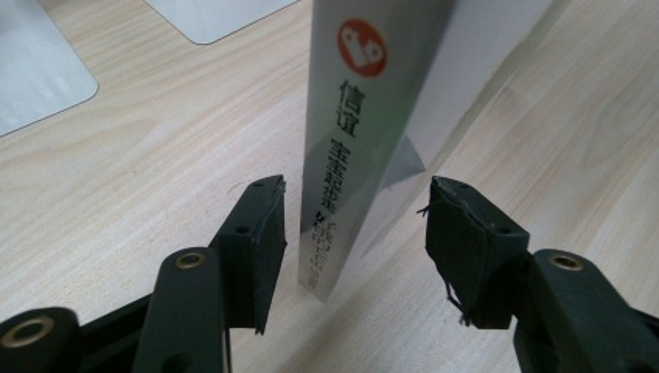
Assess if the spot at pixel (131,320) is at a larger distance from the camera than the spot at pixel (39,33).
Options: Yes | No
No
Assess if the spot at pixel (442,297) is at a larger distance from the camera than the spot at pixel (536,162).
Options: No | Yes
No
So how far is the spot at pixel (182,137) from the spot at pixel (597,215)?
Options: 106 mm | 216 mm
216 mm
How far is it from the spot at pixel (131,320) over to the spot at pixel (536,162)?
Options: 41 mm | 19 mm | 199 mm | 91 mm
199 mm
